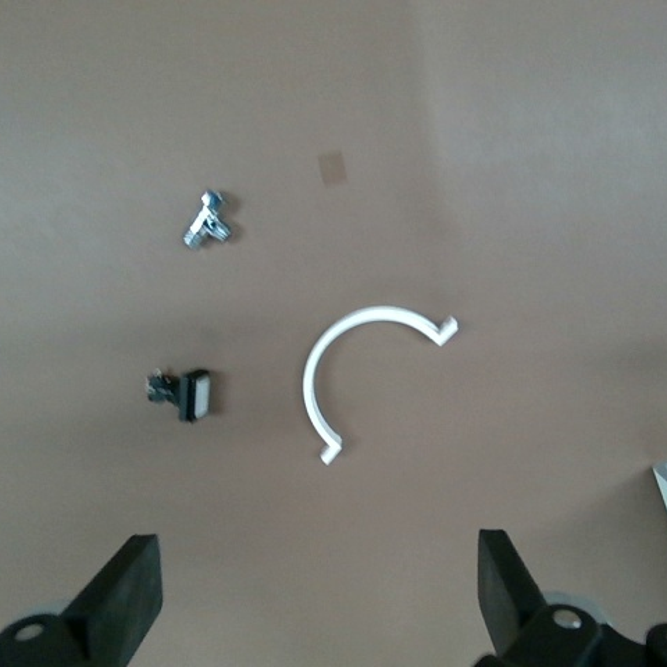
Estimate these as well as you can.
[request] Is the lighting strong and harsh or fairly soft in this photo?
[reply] The lighting is fairly soft, with only faint, blurry shadows beside the objects.
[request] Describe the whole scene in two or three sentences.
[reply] A plain brownish surface holds a white curved piece near the middle, with a shiny metal fitting and a small black object with a pale face to its left. Black gripper parts reach in from the bottom corners, and part of a pale object shows at the right edge.
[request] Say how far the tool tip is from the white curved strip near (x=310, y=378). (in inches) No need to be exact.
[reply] approx. 15 inches
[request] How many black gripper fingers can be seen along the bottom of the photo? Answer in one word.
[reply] Two
